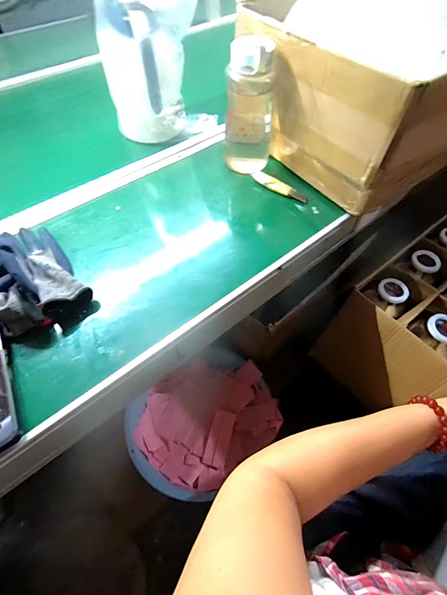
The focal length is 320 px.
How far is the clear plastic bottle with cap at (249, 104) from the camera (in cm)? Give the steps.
Opposite edges: (251, 35), (248, 174)
Real span ≈ 25.1 cm
Span in pixels = √((251 - 248)² + (174 - 35)²) = 139 px
Distance from the camera = focal length · real span / span in pixels = 320 · 25.1 / 139 = 57.8 cm
